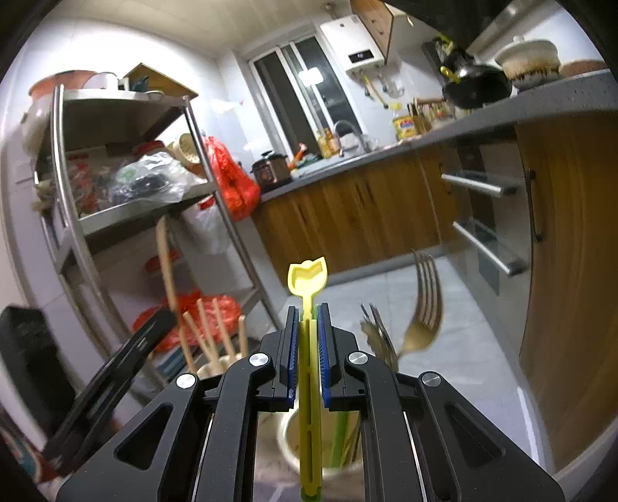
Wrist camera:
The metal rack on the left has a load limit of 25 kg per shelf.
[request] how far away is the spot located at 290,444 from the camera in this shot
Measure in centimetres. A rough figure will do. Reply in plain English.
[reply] Somewhere near 13 centimeters.
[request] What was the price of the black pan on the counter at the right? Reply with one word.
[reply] Unknown
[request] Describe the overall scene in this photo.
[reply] This is a kitchen with wood-look cabinets along a grey counter, a window at the back and a metal shelf rack on the left. In the foreground, a black gripper is around a yellow utensil above a pale holder with forks and wooden sticks in it. Pots, bottles and plastic bags are spread over the counter and shelves.
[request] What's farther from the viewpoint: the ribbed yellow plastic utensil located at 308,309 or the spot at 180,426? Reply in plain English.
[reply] The more distant is the ribbed yellow plastic utensil located at 308,309.
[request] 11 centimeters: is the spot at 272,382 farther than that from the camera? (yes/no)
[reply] no
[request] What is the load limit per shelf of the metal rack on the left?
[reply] 25 kg per shelf
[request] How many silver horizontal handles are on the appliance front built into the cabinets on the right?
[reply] There are two silver horizontal handles.
